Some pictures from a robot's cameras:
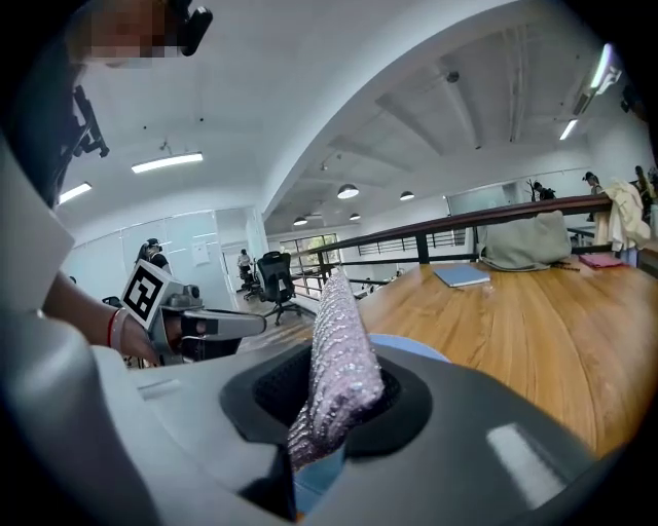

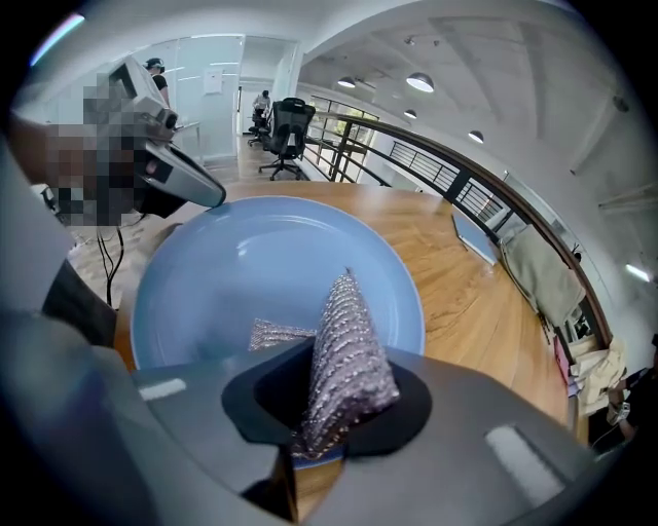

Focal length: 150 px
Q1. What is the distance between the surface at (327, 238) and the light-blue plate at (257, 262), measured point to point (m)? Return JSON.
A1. {"result_m": 0.09}

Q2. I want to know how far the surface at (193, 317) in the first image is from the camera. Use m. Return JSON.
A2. {"result_m": 0.14}

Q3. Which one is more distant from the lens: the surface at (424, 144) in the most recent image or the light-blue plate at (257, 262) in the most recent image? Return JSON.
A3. {"result": "surface at (424, 144) in the most recent image"}

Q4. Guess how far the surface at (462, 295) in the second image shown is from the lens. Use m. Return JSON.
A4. {"result_m": 0.21}

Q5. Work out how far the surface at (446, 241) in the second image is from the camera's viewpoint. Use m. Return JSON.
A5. {"result_m": 0.31}

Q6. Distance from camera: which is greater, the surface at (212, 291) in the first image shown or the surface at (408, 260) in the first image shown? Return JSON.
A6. {"result": "surface at (212, 291) in the first image shown"}

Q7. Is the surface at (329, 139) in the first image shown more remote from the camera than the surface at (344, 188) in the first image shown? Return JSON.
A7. {"result": false}

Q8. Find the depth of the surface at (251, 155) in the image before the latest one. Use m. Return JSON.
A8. {"result_m": 3.05}

